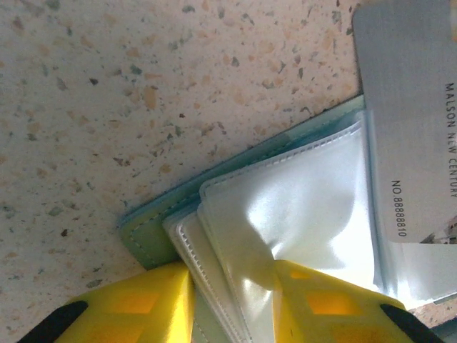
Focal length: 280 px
Measured in the wrist cam image, the pale grey-white credit card's vertical distance from the end effector's aim line is seven centimetres up.
Only counting the approach direction, the pale grey-white credit card is forward of the fingertip plane by two centimetres.
The side offset from the fingertips to the pale grey-white credit card works out to five centimetres to the right.
